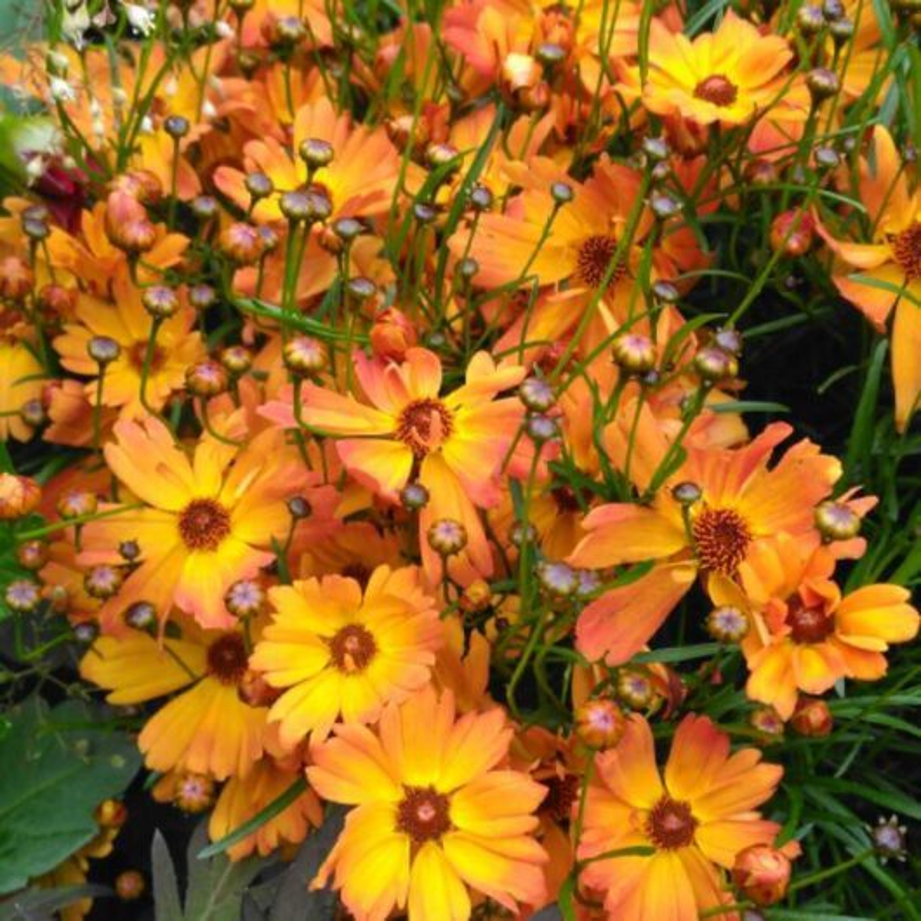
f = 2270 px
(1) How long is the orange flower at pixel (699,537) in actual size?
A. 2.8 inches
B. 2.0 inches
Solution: B
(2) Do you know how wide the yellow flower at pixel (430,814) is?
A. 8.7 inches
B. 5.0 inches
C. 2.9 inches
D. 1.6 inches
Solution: D
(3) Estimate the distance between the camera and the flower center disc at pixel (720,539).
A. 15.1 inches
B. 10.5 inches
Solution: A
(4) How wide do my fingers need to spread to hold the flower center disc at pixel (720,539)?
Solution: 0.4 inches
